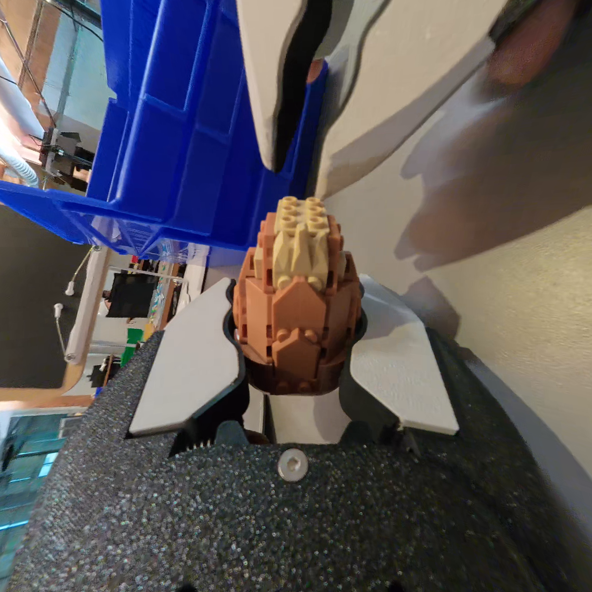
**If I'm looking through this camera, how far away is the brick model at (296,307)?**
7.4 centimetres

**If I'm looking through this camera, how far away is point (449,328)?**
10.8 centimetres

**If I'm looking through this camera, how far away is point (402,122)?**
6.5 centimetres

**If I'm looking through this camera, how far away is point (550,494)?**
7.7 centimetres

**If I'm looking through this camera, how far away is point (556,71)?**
9.5 centimetres

